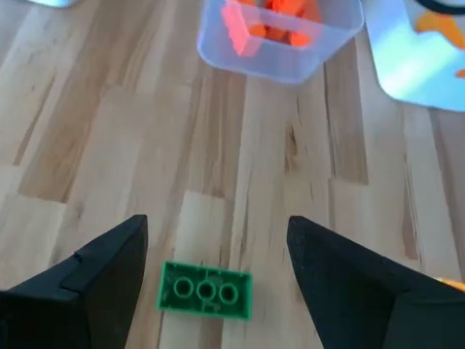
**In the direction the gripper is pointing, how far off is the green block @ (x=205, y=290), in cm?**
8.3 cm.

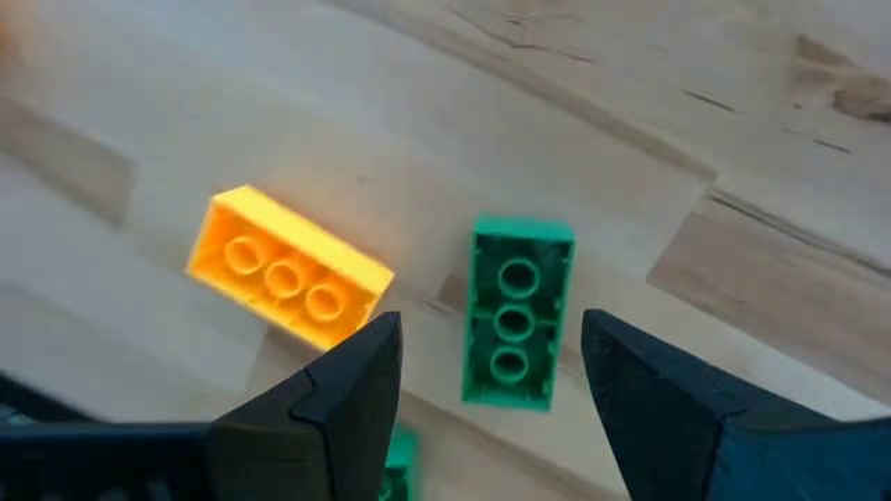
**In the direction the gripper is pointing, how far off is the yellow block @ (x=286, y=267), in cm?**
4.9 cm.

